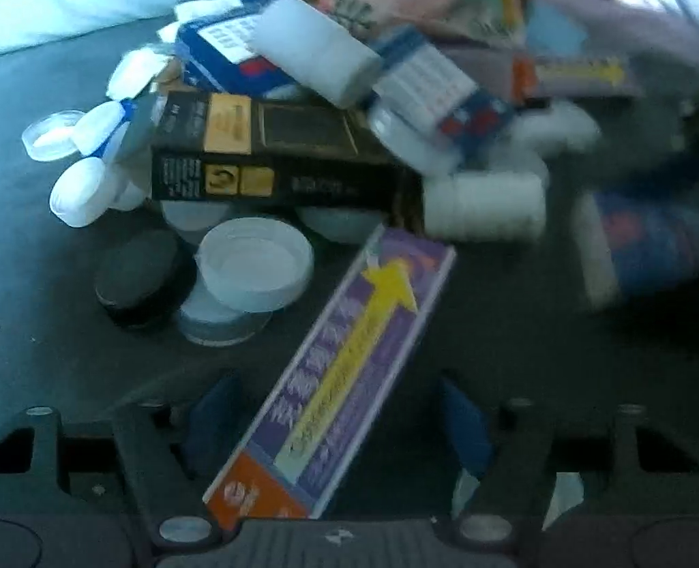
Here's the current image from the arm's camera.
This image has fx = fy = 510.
Query: What's the camera depth reading for the black-and-gold box at [273, 158]? [centimetres]
Result: 16.3 centimeters.
Query: What is the depth value of the black lid at [144, 277]? [centimetres]
Result: 16.0 centimeters.
Query: closest to cam between point [102, 335] and point [571, 76]?
Result: Point [102, 335].
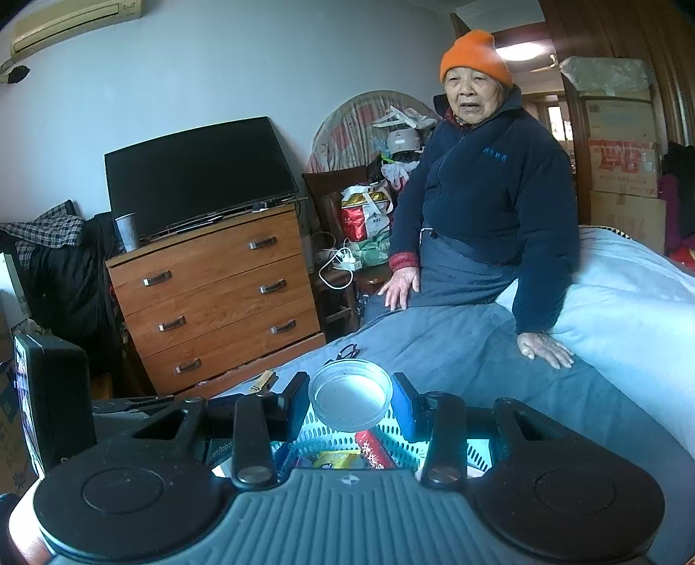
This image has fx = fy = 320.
Query: What's the camera depth reading for the red tube at [375, 450]? [centimetres]
Result: 40.5 centimeters.
Query: What is the depth value of point [390, 192]? [centimetres]
Result: 188.0 centimeters.
Query: closest to cam between point [385, 244] and point [221, 209]?
Result: Point [221, 209].
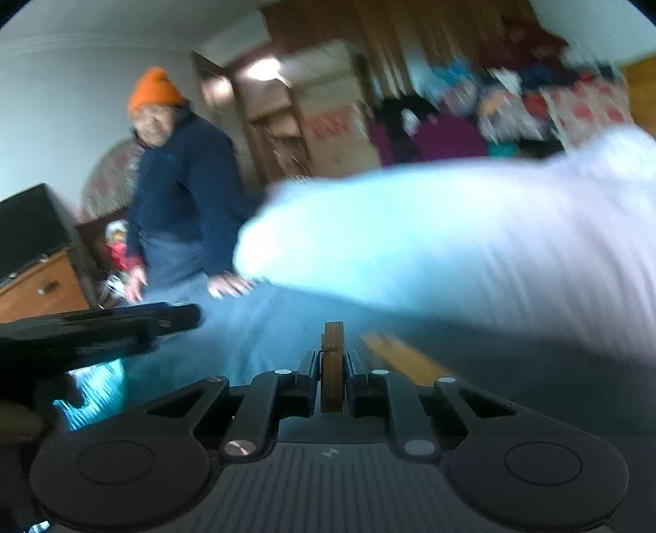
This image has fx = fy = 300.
Query: What's the camera depth reading for point [122, 187]? [centimetres]
Result: 189.0 centimeters.
Query: What is the depth value of point [473, 258]? [centimetres]
Result: 35.8 centimeters.
Query: closest to cam between point [379, 258] and the box at [401, 356]?
Result: The box at [401, 356].
